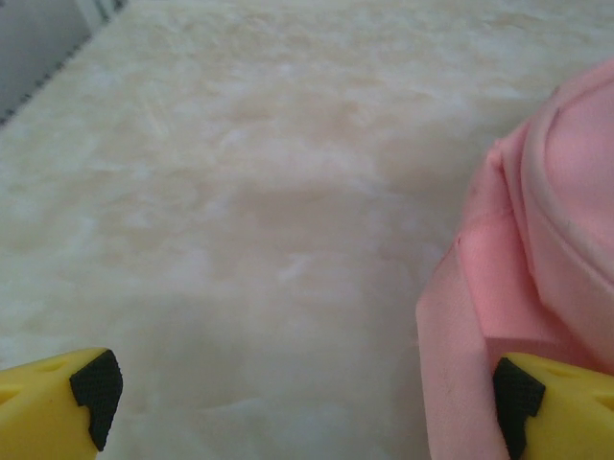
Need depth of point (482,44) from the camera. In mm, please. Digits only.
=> 282
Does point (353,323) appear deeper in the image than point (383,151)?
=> No
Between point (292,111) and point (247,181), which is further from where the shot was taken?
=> point (292,111)
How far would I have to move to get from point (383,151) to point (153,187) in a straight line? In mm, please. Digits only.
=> 133
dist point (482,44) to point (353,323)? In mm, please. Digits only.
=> 248
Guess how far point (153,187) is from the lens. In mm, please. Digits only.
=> 216
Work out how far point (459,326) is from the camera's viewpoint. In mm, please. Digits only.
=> 110
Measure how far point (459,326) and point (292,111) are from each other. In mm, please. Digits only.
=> 184
